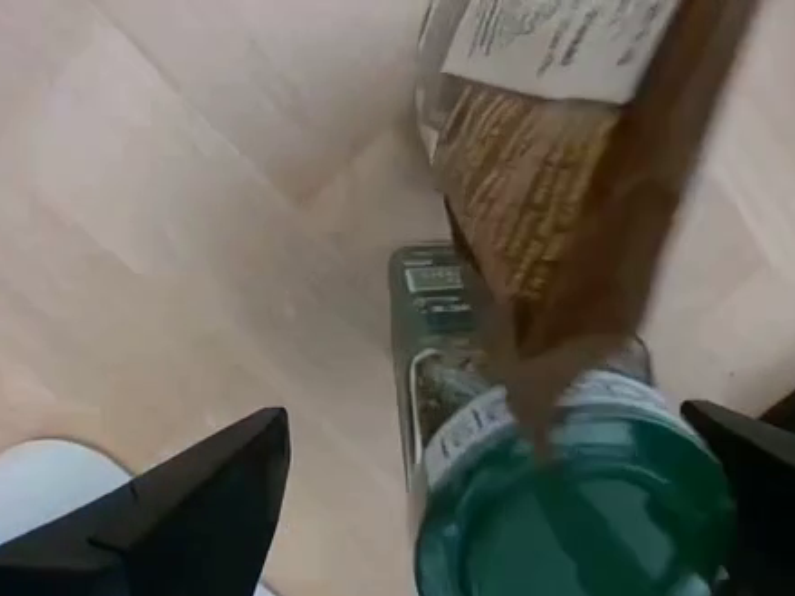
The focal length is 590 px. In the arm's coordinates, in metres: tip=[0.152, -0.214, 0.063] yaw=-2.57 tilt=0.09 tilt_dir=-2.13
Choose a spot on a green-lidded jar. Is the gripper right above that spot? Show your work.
Green-lidded jar: pixel (574, 508)
Spot straight below the gripper: (477, 427)
Offset right in the picture: about 0.005 m
Offset up in the picture: about 0.008 m, after correcting for the viewing angle (in raw pixels, the point is below the landing spot)
Picture right, in the arm's axes = (cos(yaw), sin(yaw)) = (cos(-2.57), sin(-2.57)) = (-0.841, -0.541)
Picture up, in the arm's axes = (-sin(yaw), cos(yaw)) = (0.541, -0.841)
Move = offset right * picture right + offset up * picture up = 0.005 * (-0.841, -0.541) + 0.008 * (0.541, -0.841) = (0.000, -0.009) m
New position = tip + move = (0.152, -0.214) + (0.000, -0.009) = (0.152, -0.223) m
Distance to move = sqrt(0.000^2 + (-0.009)^2) = 0.009 m
Lined up (within 0.02 m)? 0.009 < 0.02, so yes
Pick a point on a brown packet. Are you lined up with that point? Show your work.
Brown packet: pixel (582, 134)
Spot straight below the gripper: (477, 427)
Offset right in the picture: about 0.005 m
Offset up in the picture: about 0.052 m
Picture right, in the arm's axes = (cos(yaw), sin(yaw)) = (cos(-2.57), sin(-2.57)) = (-0.841, -0.541)
Picture up, in the arm's axes = (-sin(yaw), cos(yaw)) = (0.541, -0.841)
Move = offset right * picture right + offset up * picture up = 0.005 * (-0.841, -0.541) + 0.052 * (0.541, -0.841) = (0.024, -0.046) m
New position = tip + move = (0.152, -0.214) + (0.024, -0.046) = (0.176, -0.260) m
Distance to move = sqrt(0.024^2 + (-0.046)^2) = 0.052 m
Lined up (within 0.02 m)? 0.052 >= 0.02, so no
